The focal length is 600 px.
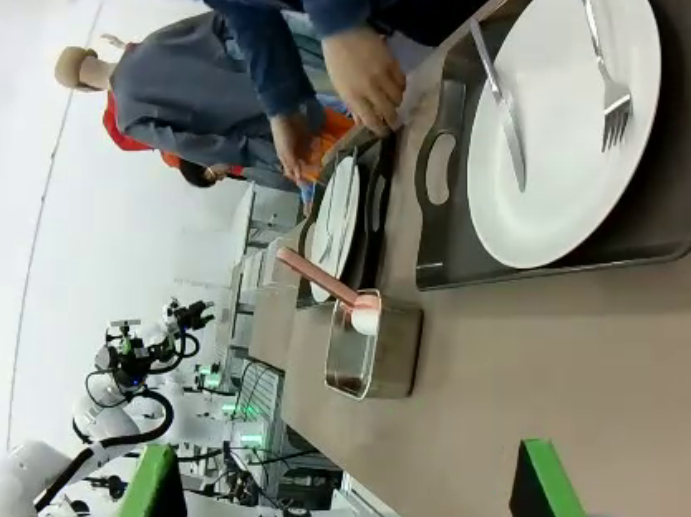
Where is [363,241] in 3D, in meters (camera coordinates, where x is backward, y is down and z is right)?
(-0.909, -0.027, 0.027)

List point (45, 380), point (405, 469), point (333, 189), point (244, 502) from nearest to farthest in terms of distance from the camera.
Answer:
point (405, 469)
point (333, 189)
point (244, 502)
point (45, 380)

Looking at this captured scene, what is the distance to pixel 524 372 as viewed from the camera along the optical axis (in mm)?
463

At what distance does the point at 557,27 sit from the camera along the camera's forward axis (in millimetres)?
476

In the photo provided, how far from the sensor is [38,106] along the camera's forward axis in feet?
13.978

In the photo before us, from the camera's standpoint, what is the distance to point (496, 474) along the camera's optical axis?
0.468 metres

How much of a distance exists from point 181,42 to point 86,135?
9.859ft

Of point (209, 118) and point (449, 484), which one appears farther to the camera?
point (209, 118)

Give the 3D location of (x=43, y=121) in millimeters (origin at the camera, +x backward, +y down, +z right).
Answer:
(-4280, -1105, -2381)

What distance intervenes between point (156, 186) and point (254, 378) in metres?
2.525

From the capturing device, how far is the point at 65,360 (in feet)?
14.086

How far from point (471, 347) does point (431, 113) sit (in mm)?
341

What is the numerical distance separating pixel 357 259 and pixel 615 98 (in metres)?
0.559

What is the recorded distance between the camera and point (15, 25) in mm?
4179

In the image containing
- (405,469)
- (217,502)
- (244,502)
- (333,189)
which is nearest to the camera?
(405,469)

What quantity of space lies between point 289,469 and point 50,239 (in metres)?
3.154

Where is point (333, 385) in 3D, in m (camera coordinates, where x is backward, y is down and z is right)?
(-0.766, 0.163, -0.015)

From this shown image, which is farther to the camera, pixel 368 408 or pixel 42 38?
pixel 42 38

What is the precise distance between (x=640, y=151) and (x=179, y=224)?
459.0cm

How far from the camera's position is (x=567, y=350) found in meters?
0.419

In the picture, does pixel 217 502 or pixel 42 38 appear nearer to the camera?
pixel 217 502

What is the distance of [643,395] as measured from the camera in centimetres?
33.6

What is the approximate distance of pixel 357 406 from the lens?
0.809 meters
